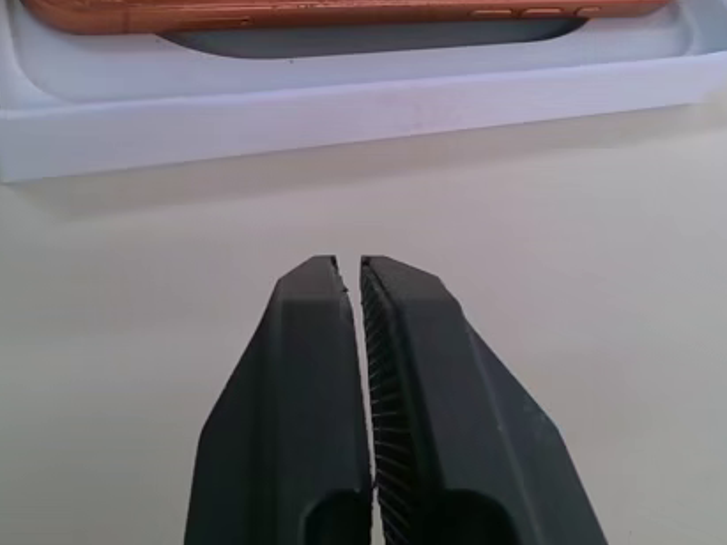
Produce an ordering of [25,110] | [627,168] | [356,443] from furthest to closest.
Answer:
[627,168] > [25,110] > [356,443]

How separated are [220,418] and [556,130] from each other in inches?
5.54

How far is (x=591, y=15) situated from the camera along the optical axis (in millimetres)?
188

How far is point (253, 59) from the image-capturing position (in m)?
0.149

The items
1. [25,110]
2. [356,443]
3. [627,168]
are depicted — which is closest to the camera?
[356,443]

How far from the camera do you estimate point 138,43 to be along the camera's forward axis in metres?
0.140

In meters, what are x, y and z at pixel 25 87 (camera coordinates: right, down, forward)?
(-0.066, -0.036, 0.129)

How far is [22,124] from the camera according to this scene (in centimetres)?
11.7

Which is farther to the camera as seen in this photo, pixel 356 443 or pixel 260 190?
pixel 260 190

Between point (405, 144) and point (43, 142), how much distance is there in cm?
8.0

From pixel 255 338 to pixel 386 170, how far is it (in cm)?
9.0

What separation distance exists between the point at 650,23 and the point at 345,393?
17.8 centimetres

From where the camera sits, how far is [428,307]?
0.077 metres

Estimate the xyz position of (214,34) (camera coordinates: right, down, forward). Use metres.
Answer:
(-0.032, -0.052, 0.146)

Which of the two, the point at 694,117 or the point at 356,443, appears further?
the point at 694,117

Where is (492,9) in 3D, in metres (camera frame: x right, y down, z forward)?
(0.031, -0.063, 0.167)

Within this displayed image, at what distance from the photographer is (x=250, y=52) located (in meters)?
0.150

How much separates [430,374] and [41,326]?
0.256ft

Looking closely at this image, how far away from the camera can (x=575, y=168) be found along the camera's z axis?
0.589 ft

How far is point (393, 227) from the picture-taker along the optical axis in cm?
15.2

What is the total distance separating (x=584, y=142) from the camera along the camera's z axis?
0.607 ft

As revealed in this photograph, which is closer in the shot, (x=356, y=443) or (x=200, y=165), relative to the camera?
(x=356, y=443)
